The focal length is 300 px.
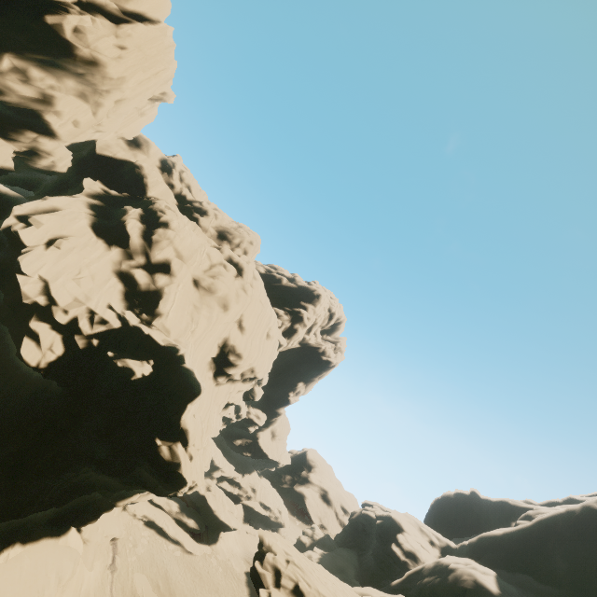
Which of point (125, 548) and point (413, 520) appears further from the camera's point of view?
point (413, 520)

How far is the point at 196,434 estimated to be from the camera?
18125 mm

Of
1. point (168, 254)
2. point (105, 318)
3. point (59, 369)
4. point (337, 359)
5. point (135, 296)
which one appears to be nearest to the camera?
point (59, 369)

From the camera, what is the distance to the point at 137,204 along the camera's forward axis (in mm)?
33062

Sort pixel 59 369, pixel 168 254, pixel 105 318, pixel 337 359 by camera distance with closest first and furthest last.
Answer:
pixel 59 369, pixel 105 318, pixel 168 254, pixel 337 359

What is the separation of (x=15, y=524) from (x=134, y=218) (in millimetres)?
26150

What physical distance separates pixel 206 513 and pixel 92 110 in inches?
2143

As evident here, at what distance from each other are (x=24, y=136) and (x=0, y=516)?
29.1m

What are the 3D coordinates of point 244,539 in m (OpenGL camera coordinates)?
(-9.85, -44.30, -54.84)

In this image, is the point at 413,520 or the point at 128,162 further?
the point at 413,520

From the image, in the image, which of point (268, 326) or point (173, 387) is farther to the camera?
point (268, 326)

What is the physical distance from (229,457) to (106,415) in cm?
5347

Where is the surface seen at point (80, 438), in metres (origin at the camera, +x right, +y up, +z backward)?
(-11.52, -7.43, -15.79)

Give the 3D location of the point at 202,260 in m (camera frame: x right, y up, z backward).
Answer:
(-10.01, 3.96, -31.27)

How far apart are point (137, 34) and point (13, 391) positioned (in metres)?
26.6

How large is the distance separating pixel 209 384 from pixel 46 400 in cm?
1266

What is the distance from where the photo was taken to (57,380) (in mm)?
16172

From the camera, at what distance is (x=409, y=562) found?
40344 millimetres

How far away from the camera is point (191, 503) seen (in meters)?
48.0

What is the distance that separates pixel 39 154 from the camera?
28.4 meters

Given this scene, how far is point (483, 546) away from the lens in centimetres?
4181

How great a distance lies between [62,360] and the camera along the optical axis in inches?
659

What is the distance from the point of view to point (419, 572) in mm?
37625
